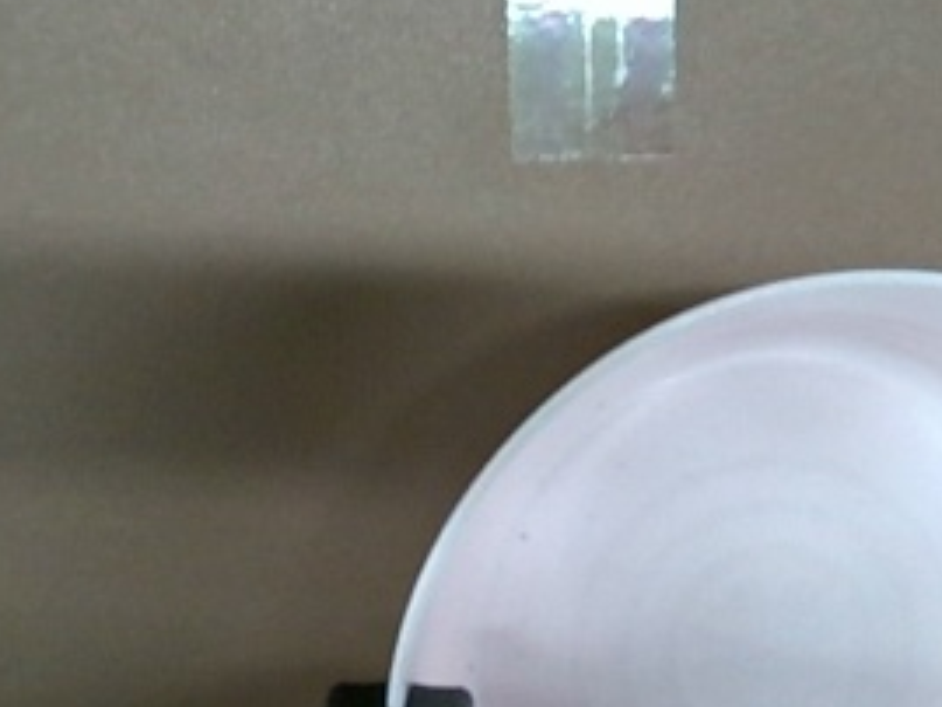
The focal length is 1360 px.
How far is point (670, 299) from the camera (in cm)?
19.9
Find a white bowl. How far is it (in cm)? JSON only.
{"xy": [884, 603], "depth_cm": 20.0}
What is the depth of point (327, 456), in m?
0.198
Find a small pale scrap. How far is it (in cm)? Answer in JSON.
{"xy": [590, 12], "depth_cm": 19.5}
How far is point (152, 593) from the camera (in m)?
0.198
